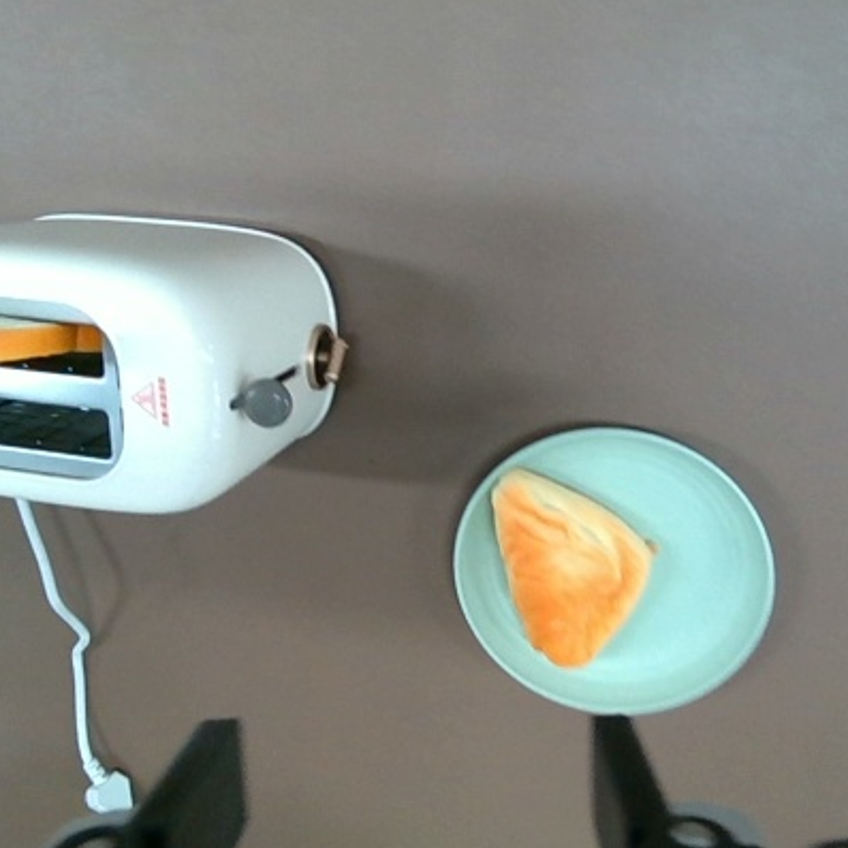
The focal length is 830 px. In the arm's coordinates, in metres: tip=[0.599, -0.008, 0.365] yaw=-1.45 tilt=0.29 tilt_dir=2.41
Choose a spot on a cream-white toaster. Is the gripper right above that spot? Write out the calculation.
Cream-white toaster: pixel (82, 368)
Spot straight below the gripper: (595, 342)
Error right in the image: about -0.237 m
Error up in the image: about 0.014 m, after correcting for the viewing angle (in raw pixels, the point is below the landing spot)
Image right, in the arm's axes = (cos(yaw), sin(yaw)) = (cos(-1.45), sin(-1.45)) = (0.121, -0.993)
Image up, in the arm's axes = (-sin(yaw), cos(yaw)) = (0.993, 0.121)
Move = error right * image right + error up * image up = -0.237 * (0.121, -0.993) + 0.014 * (0.993, 0.121) = (-0.015, 0.237) m
Goal = tip + move = (0.599, -0.008) + (-0.015, 0.237) = (0.584, 0.229) m
Distance to move = sqrt((-0.015)^2 + 0.237^2) = 0.237 m
Lined up (within 0.02 m)? 0.237 >= 0.02, so no
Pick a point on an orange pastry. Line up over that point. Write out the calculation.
Orange pastry: pixel (567, 564)
Spot straight below the gripper: (595, 342)
Error right in the image: about -0.010 m
Error up in the image: about -0.125 m
Image right, in the arm's axes = (cos(yaw), sin(yaw)) = (cos(-1.45), sin(-1.45)) = (0.121, -0.993)
Image up, in the arm's axes = (-sin(yaw), cos(yaw)) = (0.993, 0.121)
Move = error right * image right + error up * image up = -0.010 * (0.121, -0.993) + (-0.125) * (0.993, 0.121) = (-0.125, -0.005) m
Goal = tip + move = (0.599, -0.008) + (-0.125, -0.005) = (0.474, -0.013) m
Distance to move = sqrt((-0.125)^2 + (-0.005)^2) = 0.125 m
Lined up already (within 0.02 m)? 0.125 >= 0.02, so no
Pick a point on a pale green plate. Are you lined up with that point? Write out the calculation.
Pale green plate: pixel (710, 590)
Spot straight below the gripper: (595, 342)
Error right in the image: about 0.077 m
Error up in the image: about -0.155 m
Image right, in the arm's axes = (cos(yaw), sin(yaw)) = (cos(-1.45), sin(-1.45)) = (0.121, -0.993)
Image up, in the arm's axes = (-sin(yaw), cos(yaw)) = (0.993, 0.121)
Move = error right * image right + error up * image up = 0.077 * (0.121, -0.993) + (-0.155) * (0.993, 0.121) = (-0.145, -0.095) m
Goal = tip + move = (0.599, -0.008) + (-0.145, -0.095) = (0.454, -0.103) m
Distance to move = sqrt((-0.145)^2 + (-0.095)^2) = 0.173 m
Lined up (within 0.02 m)? 0.173 >= 0.02, so no
